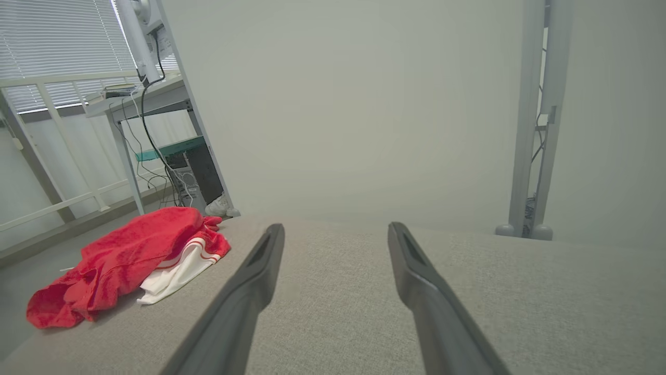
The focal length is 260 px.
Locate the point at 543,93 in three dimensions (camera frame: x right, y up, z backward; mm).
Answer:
(405, 220, -477)

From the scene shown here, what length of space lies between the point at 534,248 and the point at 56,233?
272.7 centimetres

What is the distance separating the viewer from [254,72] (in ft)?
2.459

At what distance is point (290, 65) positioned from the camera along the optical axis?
2.265 feet

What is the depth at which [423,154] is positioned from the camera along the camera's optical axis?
622mm

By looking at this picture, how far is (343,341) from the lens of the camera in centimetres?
23.8

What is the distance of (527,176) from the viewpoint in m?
0.544

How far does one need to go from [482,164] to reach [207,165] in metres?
1.612

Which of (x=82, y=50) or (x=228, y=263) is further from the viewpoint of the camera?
(x=82, y=50)

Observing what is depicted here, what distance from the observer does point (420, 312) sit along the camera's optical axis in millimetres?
77

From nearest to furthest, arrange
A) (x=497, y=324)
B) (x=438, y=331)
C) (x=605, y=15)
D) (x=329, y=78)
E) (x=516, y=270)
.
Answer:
(x=438, y=331), (x=497, y=324), (x=516, y=270), (x=605, y=15), (x=329, y=78)

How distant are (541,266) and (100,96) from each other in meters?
1.870

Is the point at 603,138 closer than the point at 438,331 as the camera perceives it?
No

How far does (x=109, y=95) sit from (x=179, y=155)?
0.440m

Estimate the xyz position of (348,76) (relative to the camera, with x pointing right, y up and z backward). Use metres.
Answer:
(0.040, 0.325, -0.631)

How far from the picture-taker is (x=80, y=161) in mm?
1990

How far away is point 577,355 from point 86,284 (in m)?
0.594

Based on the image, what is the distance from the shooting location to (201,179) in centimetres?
165.0

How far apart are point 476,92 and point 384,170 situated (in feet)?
0.875

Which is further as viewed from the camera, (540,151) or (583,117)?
(540,151)

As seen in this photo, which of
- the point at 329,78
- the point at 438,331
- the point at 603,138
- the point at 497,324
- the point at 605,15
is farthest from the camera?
the point at 329,78

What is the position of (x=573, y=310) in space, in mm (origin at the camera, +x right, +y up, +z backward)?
(219, -93, -224)

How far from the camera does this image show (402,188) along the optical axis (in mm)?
682
